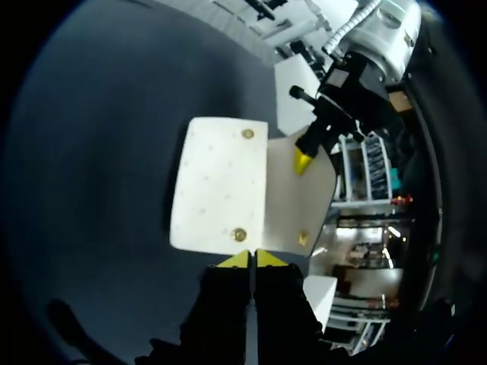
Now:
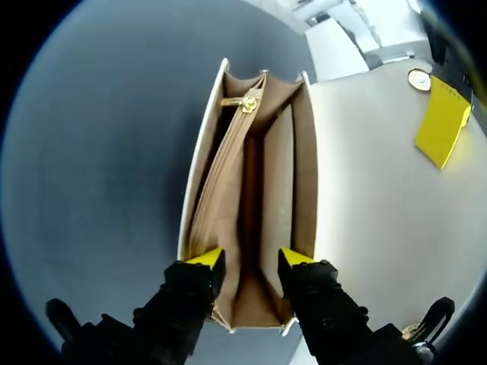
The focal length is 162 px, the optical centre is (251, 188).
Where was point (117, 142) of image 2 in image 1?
[138, 156]
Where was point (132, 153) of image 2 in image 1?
[148, 166]
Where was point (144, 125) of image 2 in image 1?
[157, 147]
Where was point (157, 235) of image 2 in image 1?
[162, 222]
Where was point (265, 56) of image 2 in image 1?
[237, 95]
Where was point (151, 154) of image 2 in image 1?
[161, 168]
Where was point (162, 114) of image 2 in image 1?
[168, 141]
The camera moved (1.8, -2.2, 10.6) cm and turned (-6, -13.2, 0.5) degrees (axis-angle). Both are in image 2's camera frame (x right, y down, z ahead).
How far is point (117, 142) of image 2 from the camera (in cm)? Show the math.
Same point in image 1: (138, 156)
Lens distortion: too large to triangulate
Depth by eye ≈ 12.0 cm
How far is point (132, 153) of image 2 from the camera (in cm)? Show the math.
Same point in image 1: (148, 166)
Lens distortion: too large to triangulate
Depth by eye ≈ 13.2 cm
